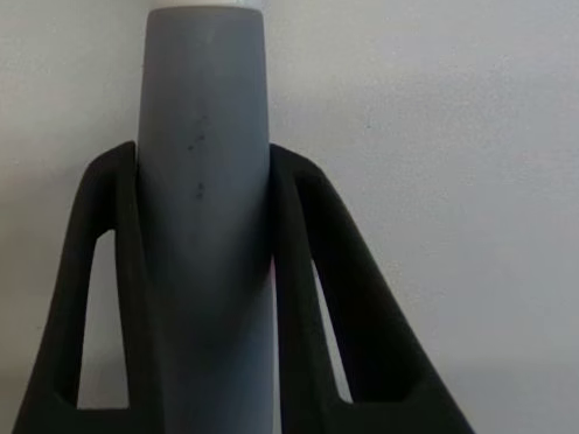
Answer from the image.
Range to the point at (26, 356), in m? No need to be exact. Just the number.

0.14

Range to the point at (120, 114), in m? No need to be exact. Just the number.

0.14

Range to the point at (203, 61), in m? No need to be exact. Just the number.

0.11

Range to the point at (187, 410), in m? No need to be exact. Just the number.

0.11

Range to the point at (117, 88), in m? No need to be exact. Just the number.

0.14

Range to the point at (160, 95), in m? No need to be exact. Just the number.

0.11

